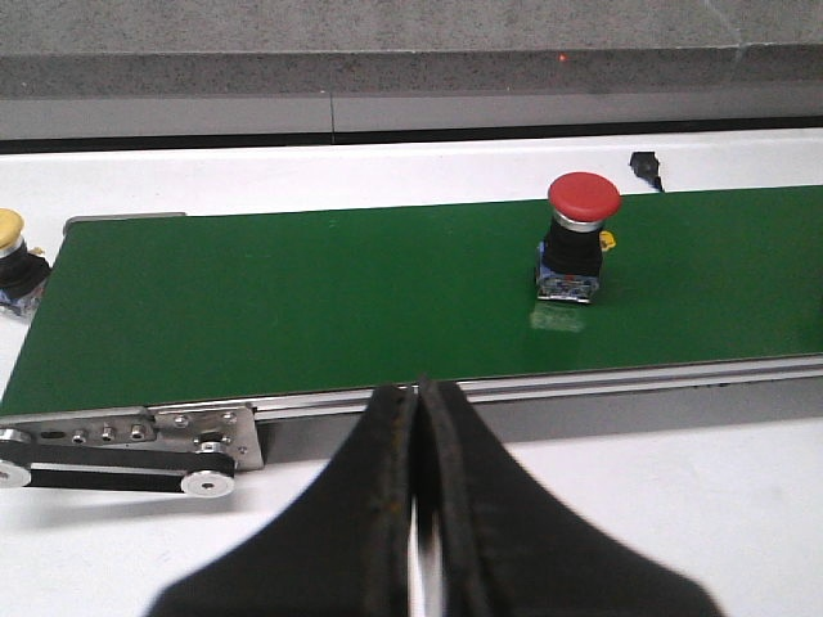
Which way would a fan aimed from the yellow button located at [9, 219] at the red button located at [581, 196] push the air, right or left as seen by the camera?
Right
From the camera's viewpoint, should the red button located at [581, 196] be moved right or left to close the sideways gap to the yellow button located at [9, 219]?
Left
